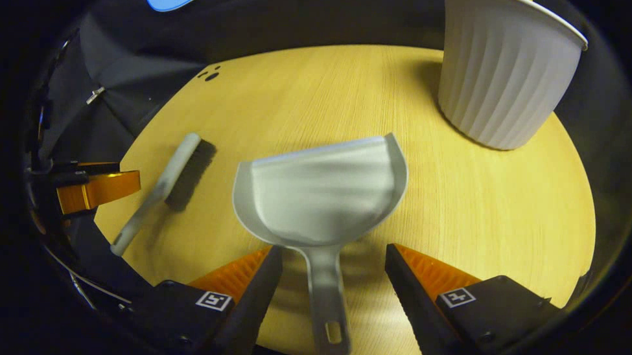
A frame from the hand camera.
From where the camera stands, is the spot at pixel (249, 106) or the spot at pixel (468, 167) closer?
Pretty sure it's the spot at pixel (468, 167).
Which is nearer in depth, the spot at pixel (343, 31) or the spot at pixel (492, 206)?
The spot at pixel (492, 206) is in front.
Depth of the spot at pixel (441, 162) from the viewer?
Roughly 19.9 centimeters from the viewpoint.
